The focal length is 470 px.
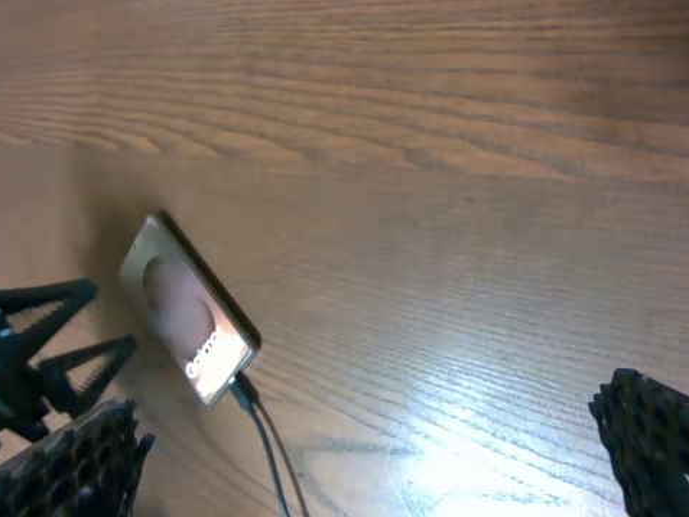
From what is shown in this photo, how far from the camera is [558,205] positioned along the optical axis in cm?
26.1

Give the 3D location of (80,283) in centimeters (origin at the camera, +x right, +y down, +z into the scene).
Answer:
(-19.6, 1.9, 34.9)

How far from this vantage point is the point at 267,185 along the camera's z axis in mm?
364

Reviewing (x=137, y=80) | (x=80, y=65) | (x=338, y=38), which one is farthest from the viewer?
(x=80, y=65)

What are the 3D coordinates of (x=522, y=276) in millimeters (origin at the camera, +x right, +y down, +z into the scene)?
(103, 10, 271)

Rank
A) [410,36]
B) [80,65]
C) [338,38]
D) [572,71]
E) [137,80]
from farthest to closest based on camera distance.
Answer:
1. [80,65]
2. [137,80]
3. [338,38]
4. [410,36]
5. [572,71]

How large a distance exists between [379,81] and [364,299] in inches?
5.86

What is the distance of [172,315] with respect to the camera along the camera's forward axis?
1.325 ft

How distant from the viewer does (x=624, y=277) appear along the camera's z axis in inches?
9.63

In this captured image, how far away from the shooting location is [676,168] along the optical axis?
0.234 metres

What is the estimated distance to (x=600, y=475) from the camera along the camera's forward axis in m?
0.250

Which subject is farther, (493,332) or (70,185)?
(70,185)

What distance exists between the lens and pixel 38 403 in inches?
14.11

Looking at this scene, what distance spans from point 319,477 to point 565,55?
0.318 m

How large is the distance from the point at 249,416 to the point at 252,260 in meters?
0.124

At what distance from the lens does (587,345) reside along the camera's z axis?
254 mm

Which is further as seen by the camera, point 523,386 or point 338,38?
point 338,38

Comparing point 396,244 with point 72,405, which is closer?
point 396,244

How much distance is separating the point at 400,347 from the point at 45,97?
488mm

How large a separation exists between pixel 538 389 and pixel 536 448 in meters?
0.034

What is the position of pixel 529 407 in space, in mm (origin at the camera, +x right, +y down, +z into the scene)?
(107, 86, 269)

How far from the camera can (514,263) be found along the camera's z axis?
10.74 inches

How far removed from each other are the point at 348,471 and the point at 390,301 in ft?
0.410
